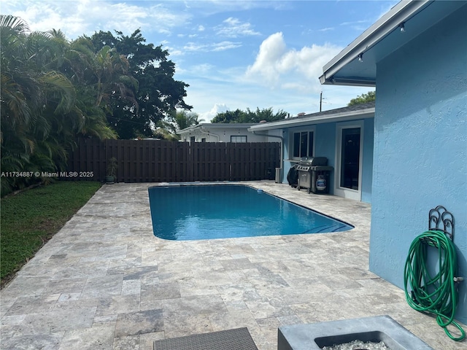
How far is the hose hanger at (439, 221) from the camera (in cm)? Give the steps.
Opposite edges: (430, 209), (453, 241)
Real size ≈ 37.1 cm
Apparent size = √((453 - 430)² + (241 - 209)²) = 39 px
Focal length ≈ 340 px
Depth = focal length · real size / apparent size = 340 · 37.1 / 39 = 323.4 cm
